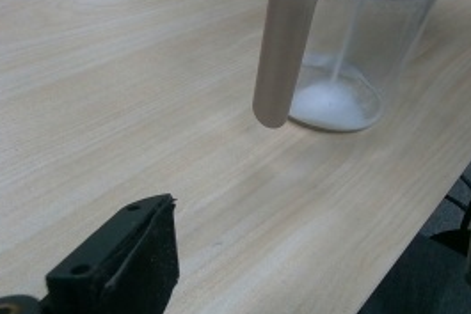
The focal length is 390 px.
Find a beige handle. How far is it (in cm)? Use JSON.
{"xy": [287, 4], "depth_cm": 13.6}
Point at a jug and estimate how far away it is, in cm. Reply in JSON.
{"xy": [336, 48], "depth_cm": 17.3}
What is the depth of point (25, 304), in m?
0.061
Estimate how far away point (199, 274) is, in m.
0.145
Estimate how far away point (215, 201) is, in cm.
16.9
